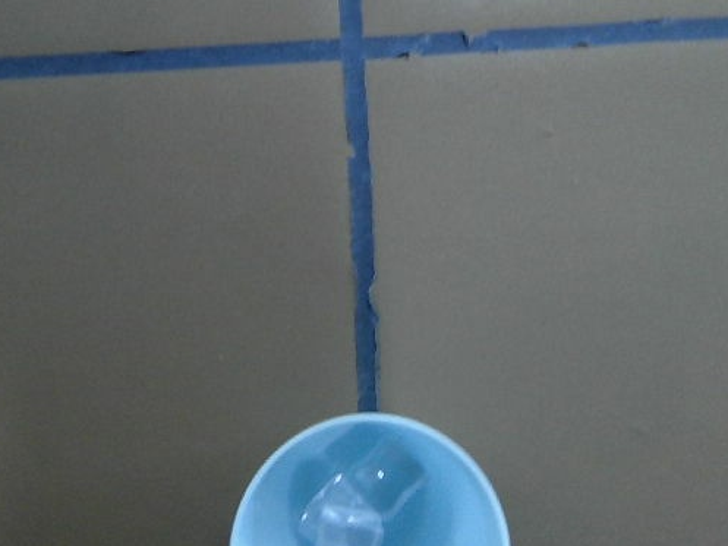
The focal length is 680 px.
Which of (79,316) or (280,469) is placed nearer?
(280,469)

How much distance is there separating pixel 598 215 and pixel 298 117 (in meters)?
0.13

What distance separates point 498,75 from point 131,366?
19.5cm

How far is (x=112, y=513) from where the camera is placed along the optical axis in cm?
26.6

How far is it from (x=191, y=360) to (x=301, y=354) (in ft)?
0.15

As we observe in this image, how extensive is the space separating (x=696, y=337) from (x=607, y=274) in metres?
0.04

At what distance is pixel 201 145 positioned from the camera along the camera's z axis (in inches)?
11.04

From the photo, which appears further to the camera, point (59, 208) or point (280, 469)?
point (59, 208)

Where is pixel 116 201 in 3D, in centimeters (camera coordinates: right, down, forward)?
(-10.3, -3.0, 27.7)

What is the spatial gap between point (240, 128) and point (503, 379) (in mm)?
150

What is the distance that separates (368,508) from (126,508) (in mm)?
95

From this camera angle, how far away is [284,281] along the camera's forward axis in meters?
0.28

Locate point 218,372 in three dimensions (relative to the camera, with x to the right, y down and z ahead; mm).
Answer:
(-59, 40, 273)

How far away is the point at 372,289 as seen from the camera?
0.911ft

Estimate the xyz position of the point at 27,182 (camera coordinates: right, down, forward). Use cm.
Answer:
(-14.1, -3.8, 27.7)

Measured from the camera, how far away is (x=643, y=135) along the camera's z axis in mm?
287

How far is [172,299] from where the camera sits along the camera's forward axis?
27.5 cm

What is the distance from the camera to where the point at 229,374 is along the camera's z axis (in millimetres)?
273

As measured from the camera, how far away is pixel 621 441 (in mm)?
275

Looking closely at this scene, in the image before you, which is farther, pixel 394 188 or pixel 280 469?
pixel 394 188

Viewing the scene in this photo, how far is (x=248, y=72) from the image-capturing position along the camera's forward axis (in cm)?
28.4
